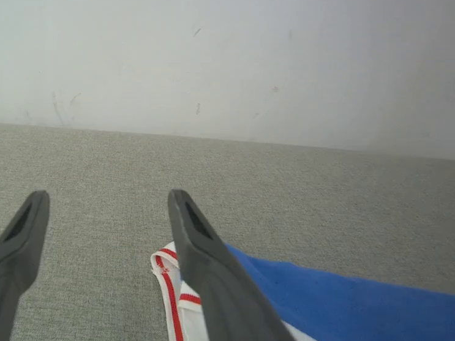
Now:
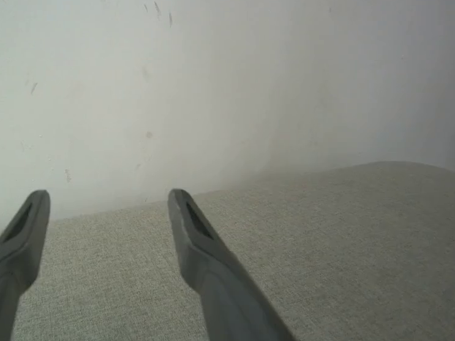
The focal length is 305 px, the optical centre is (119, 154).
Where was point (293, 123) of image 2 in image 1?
[411, 110]
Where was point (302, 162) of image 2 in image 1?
[408, 149]
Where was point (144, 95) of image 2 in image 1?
[282, 55]
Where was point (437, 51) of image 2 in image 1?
out of view
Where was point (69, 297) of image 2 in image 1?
[214, 174]
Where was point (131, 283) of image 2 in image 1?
[255, 177]
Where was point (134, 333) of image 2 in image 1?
[258, 198]
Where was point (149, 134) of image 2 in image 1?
[274, 90]
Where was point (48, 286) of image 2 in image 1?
[199, 166]
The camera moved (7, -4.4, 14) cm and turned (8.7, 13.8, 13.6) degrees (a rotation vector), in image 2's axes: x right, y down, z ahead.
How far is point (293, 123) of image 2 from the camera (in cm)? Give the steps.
Match in image 1: (411, 110)
Lens distortion: too large to triangulate
Estimated depth ≈ 50.4 cm
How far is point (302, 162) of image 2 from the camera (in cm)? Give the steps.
Match in image 1: (408, 149)
Lens distortion: too large to triangulate
Estimated depth ≈ 54.3 cm
